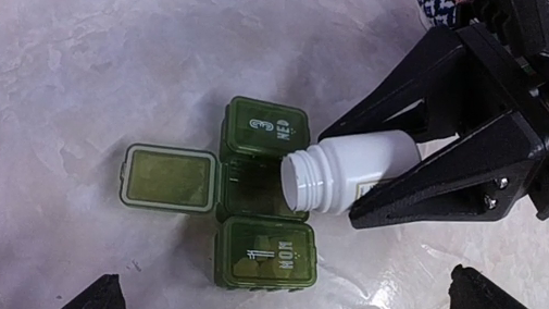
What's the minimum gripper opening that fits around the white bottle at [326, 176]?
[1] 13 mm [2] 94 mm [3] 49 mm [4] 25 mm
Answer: [4] 25 mm
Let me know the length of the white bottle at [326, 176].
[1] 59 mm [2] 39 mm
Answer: [1] 59 mm
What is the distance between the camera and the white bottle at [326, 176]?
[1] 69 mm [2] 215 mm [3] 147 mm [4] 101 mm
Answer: [3] 147 mm
